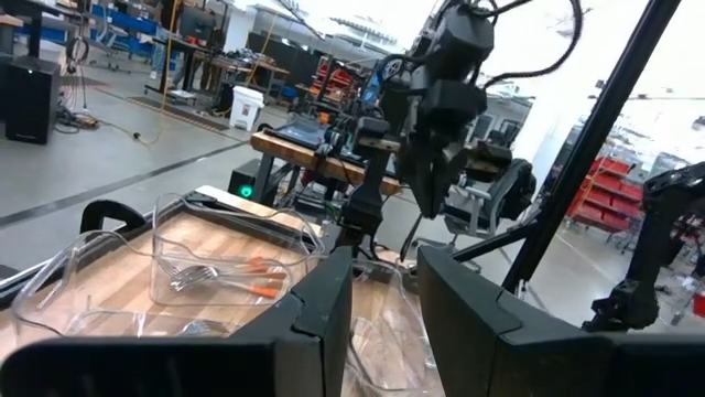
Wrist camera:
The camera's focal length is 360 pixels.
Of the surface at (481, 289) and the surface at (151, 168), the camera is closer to the surface at (481, 289).
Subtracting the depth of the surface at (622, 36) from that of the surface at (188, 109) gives 1.06 m.
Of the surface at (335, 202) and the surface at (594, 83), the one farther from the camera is the surface at (594, 83).
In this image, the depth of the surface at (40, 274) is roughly 0.39 m.
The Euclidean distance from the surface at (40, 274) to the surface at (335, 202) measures 2.60 m.
